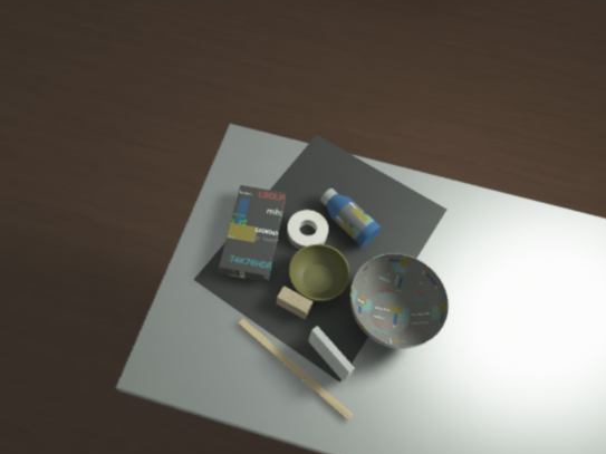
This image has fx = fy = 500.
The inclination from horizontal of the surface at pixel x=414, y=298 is 42 degrees.
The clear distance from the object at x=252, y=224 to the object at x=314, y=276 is 31 mm.
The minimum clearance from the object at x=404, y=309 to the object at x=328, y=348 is 49 mm.
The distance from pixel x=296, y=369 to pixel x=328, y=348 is 71 mm.
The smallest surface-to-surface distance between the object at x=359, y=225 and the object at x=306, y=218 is 12 mm.
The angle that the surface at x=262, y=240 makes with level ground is 0 degrees.
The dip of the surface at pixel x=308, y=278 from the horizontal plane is 3 degrees.
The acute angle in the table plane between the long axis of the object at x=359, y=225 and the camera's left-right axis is 47 degrees.
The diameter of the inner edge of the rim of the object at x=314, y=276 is 93 mm.
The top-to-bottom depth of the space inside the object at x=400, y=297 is 66 mm.
